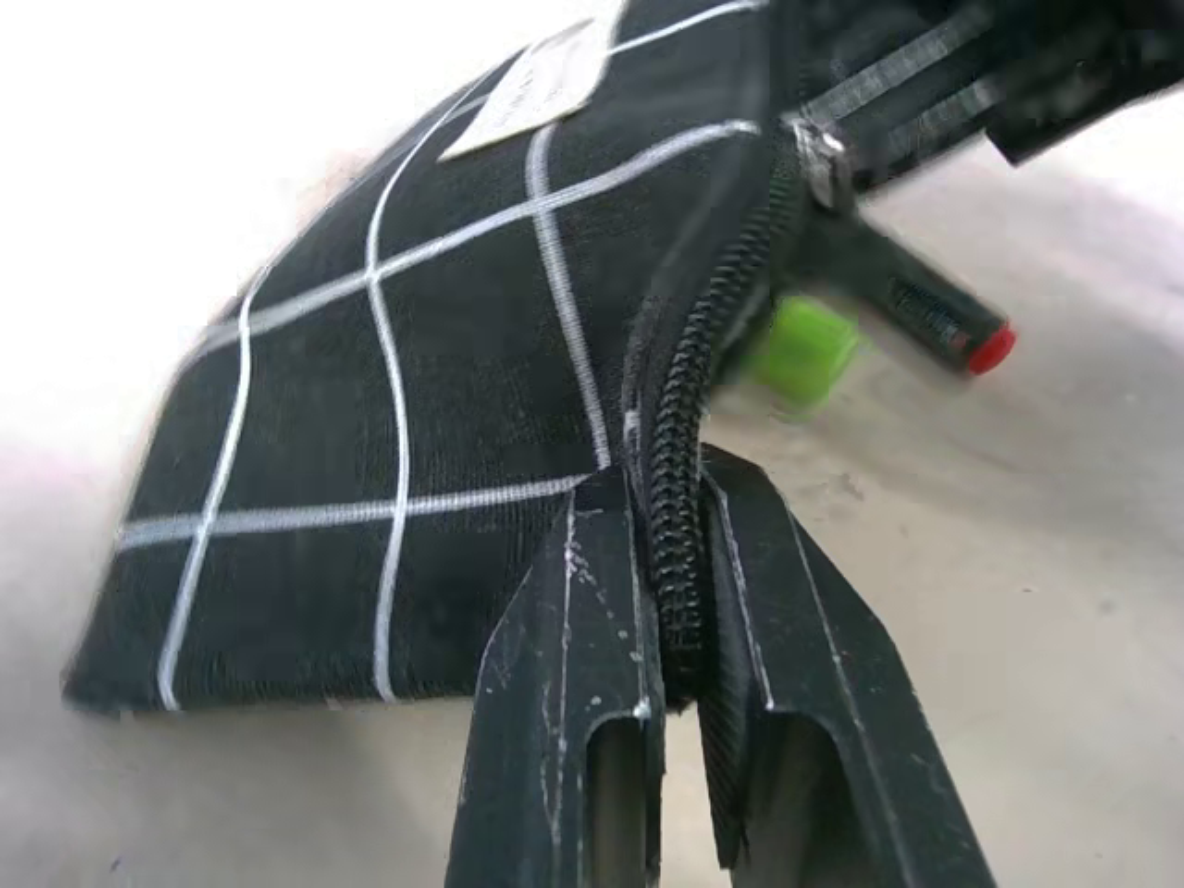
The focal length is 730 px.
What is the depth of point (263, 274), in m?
0.164
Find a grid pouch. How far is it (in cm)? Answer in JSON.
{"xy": [428, 352], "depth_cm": 12.5}
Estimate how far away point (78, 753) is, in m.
0.118
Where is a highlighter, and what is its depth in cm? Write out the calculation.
Position in the image: (809, 348)
Opposite edges: (776, 395), (828, 308)
Size in the image = √((828 - 776)² + (395 - 308)²) = 101 px
Actual size ≈ 2.6 cm
Depth = focal length × actual size / size in the image = 730 × 2.6 / 101 = 18.8 cm
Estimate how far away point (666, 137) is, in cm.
11.2
